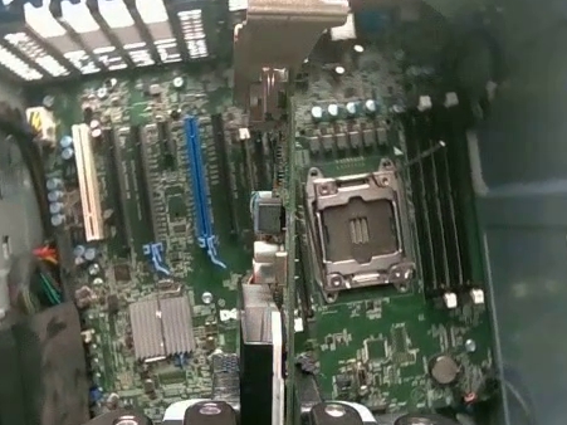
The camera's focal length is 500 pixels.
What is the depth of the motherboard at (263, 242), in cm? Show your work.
Physical span ≈ 31.3 cm
Edge pixels: (66, 284), (472, 198)
Apparent span = √((472 − 66)² + (284 − 198)²) = 415 px
Depth = focal length × physical span ÷ apparent span = 500 × 31.3 ÷ 415 = 37.7 cm
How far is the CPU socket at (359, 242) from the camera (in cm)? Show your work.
Physical span ≈ 8.3 cm
Edge pixels: (352, 175), (365, 285)
Apparent span = √((365 − 352)² + (285 − 175)²) = 111 px
Depth = focal length × physical span ÷ apparent span = 500 × 8.3 ÷ 111 = 37.4 cm
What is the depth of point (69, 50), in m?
0.32
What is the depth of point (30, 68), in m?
0.34
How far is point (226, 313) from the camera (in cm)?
37.6
